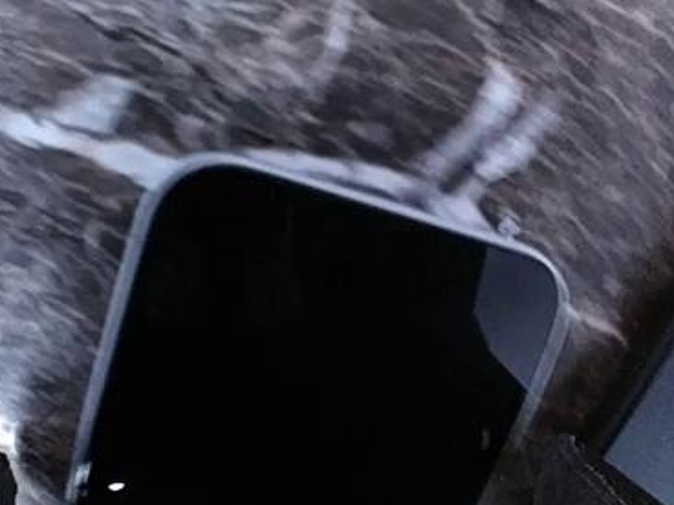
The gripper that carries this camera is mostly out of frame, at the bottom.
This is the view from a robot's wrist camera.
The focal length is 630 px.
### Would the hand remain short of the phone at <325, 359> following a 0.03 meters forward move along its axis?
nope

